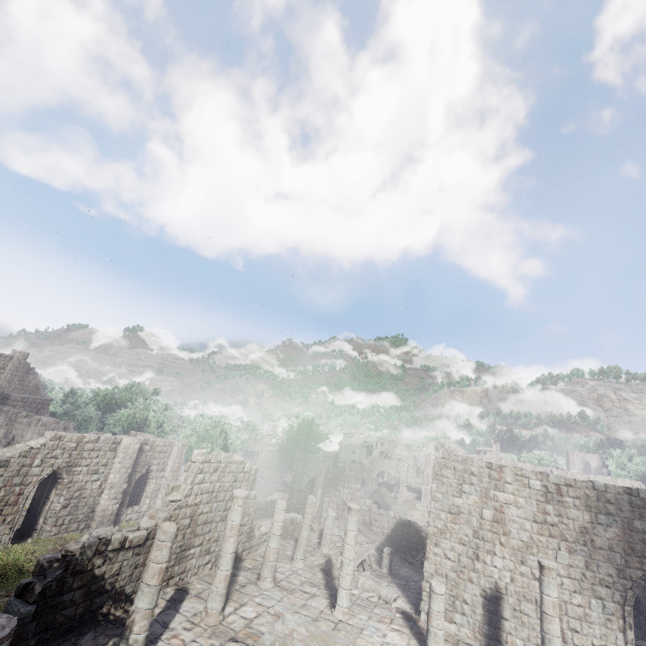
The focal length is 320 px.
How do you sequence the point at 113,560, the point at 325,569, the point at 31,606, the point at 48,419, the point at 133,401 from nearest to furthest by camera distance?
the point at 31,606, the point at 113,560, the point at 325,569, the point at 48,419, the point at 133,401

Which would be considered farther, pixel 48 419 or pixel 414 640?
pixel 48 419

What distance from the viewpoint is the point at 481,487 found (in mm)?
14750

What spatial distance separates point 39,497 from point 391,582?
21.2 meters

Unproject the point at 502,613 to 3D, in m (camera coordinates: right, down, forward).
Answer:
(7.20, 11.66, 12.98)

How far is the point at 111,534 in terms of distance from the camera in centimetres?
1023

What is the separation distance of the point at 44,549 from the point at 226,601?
505 inches

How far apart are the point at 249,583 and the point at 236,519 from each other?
14.8 feet

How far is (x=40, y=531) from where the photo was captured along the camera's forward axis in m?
19.0

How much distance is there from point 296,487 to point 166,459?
15.9 metres

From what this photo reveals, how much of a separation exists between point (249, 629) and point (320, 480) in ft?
49.3

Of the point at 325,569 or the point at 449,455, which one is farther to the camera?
the point at 325,569

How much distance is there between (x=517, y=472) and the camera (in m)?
14.5

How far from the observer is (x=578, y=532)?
13.1 meters

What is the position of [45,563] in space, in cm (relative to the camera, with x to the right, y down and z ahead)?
(-773, 671, 901)

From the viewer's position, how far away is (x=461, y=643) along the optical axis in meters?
12.7

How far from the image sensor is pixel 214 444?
34.0 metres

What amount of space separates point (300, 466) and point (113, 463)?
20.3 meters

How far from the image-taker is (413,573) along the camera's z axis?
1902 centimetres

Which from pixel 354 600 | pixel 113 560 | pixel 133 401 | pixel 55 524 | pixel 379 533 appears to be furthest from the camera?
pixel 133 401

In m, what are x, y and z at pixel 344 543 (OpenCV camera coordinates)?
(0.90, 9.13, 13.37)

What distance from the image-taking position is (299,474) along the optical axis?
122ft

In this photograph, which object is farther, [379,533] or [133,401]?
[133,401]
